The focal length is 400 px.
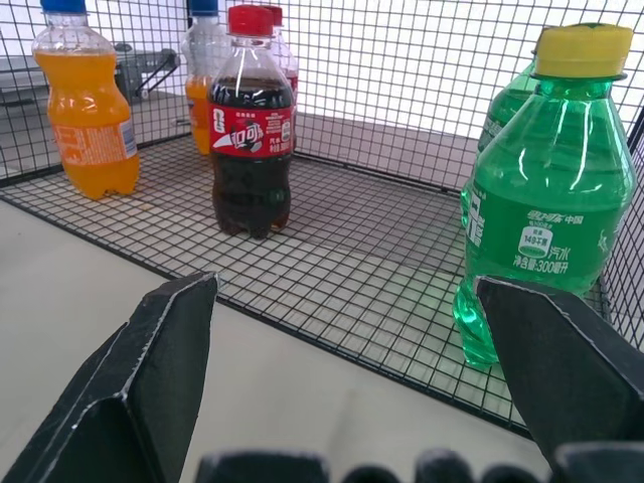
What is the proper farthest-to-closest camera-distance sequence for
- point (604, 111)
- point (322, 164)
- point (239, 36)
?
point (322, 164) > point (239, 36) > point (604, 111)

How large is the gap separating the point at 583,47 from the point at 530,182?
0.051 meters

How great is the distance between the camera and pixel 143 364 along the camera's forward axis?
2.47 inches

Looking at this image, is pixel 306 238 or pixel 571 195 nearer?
pixel 571 195

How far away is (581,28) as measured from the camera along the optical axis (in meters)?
0.149

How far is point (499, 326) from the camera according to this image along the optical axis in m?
0.093

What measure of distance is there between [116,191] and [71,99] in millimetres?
84

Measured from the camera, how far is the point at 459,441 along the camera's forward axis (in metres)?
0.177

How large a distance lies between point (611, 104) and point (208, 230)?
270mm

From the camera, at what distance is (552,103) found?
0.158 meters

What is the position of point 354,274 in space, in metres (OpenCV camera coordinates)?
(0.028, 0.024, 0.287)

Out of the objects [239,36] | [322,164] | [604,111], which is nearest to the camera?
[604,111]

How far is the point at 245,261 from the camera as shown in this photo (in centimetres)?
29.1

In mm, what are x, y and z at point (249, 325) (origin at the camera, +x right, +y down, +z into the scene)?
(-39, 49, 232)

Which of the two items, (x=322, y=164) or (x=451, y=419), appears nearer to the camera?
(x=451, y=419)

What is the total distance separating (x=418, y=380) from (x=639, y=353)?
0.151 metres

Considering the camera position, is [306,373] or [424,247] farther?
[424,247]

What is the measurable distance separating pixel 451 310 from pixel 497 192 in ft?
0.360

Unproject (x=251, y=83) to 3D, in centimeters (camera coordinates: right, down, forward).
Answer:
(-4.6, -11.1, 27.8)

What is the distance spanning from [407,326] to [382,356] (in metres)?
0.032

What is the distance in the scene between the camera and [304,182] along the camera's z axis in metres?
0.433

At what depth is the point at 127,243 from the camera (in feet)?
0.981

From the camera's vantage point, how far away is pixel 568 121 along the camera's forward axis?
0.155m
